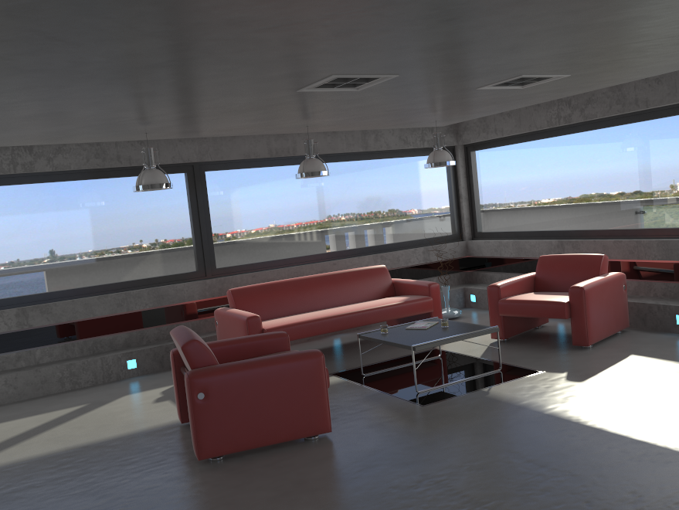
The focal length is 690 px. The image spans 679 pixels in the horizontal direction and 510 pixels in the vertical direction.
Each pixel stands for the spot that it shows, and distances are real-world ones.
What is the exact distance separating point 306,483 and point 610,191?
598 cm

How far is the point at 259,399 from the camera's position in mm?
4973

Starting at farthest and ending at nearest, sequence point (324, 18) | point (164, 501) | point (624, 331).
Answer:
point (624, 331), point (164, 501), point (324, 18)

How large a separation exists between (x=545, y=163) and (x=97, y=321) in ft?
20.3

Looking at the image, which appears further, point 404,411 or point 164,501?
point 404,411

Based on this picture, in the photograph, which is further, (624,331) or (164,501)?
(624,331)

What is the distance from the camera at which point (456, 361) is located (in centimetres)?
716

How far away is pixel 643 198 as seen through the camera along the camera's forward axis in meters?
8.21

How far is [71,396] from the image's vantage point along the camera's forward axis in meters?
7.31

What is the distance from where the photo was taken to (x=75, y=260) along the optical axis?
8.03m

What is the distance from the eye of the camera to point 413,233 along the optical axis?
10465 millimetres

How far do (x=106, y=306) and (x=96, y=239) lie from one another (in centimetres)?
81

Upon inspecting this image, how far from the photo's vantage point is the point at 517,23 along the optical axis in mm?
3813

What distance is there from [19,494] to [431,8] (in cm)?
410

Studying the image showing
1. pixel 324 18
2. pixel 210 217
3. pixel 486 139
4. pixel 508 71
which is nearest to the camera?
pixel 324 18

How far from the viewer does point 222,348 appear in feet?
19.3

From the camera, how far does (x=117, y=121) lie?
580cm

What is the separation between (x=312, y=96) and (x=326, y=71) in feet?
3.21

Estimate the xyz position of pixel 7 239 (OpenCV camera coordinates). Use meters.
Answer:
(-3.75, -0.18, 7.67)

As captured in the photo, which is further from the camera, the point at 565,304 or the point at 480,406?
the point at 565,304

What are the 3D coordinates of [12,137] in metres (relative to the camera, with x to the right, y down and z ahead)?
(-2.91, -1.05, 6.05)

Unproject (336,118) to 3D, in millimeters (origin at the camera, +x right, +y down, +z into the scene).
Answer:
(-33, -1430, 7191)

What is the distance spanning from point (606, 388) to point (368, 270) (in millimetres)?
3842
